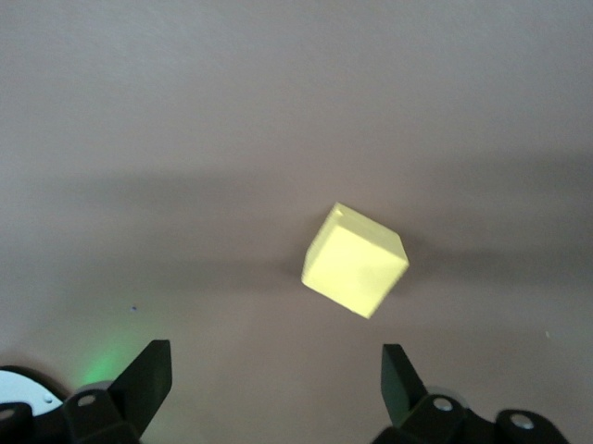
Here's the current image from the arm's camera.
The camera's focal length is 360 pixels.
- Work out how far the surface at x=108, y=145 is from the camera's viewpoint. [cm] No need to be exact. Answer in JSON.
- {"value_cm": 32}
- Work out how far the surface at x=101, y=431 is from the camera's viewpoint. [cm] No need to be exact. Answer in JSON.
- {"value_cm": 8}
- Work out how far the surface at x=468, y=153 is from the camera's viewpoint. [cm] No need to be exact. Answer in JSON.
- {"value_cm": 29}
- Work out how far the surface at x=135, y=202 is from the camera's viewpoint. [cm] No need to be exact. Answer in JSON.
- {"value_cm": 34}
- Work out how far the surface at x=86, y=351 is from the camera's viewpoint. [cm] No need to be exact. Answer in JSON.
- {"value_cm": 42}
